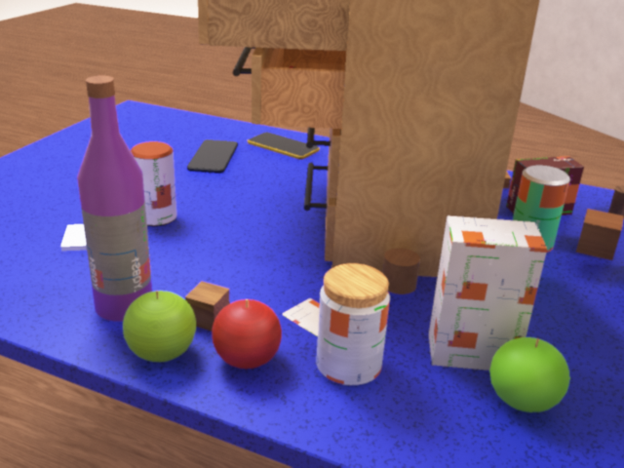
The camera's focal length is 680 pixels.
Depth-wise, the cube near (208, 302) or the can near (157, 181): which comes first?
(1) the cube (2) the can
Answer:
(1)
Find which of the spot at pixel (64, 192) and the cylinder near (401, 270) lies farther from the camera.
(1) the cylinder near (401, 270) (2) the spot at pixel (64, 192)
Answer:
(2)
Give me the depth of the spot at pixel (514, 185).
(1) 1161 mm (2) 665 mm (3) 2026 mm
Answer:
(1)
Hey, which is nearer the camera, the jar near (352, 324) or the spot at pixel (534, 322)?
(1) the jar near (352, 324) (2) the spot at pixel (534, 322)
Answer:
(1)
